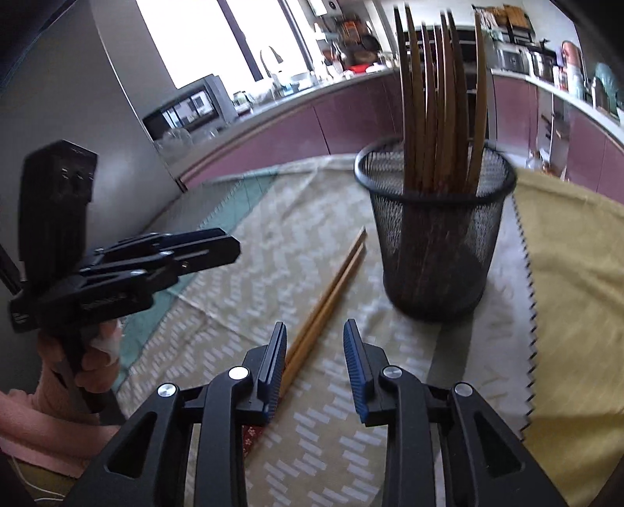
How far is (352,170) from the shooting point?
303 millimetres

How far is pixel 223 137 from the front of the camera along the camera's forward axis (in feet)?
2.13

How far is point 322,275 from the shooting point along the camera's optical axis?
8.11 inches

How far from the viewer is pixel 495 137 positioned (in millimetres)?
1428

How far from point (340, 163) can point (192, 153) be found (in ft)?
1.70

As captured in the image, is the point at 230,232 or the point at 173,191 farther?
the point at 173,191

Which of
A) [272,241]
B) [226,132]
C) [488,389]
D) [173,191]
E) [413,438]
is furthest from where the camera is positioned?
[226,132]

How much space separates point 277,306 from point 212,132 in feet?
2.23

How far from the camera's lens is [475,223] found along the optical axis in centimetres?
8.4

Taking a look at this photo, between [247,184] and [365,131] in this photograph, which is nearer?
[247,184]

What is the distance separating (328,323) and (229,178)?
405 millimetres

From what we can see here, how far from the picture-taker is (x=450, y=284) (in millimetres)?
118

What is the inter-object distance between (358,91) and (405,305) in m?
1.58

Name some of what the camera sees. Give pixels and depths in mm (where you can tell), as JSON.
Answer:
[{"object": "black mesh holder", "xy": [435, 234]}, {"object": "microwave", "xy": [195, 105], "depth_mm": 657}, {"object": "yellow cloth", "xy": [577, 273]}]

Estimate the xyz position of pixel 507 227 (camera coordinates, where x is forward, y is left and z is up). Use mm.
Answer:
(165, -179, 39)

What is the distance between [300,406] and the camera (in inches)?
5.32

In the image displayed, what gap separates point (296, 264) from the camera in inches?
8.92

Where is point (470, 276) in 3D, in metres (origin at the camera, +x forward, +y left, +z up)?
(0.113, -0.087, -0.004)
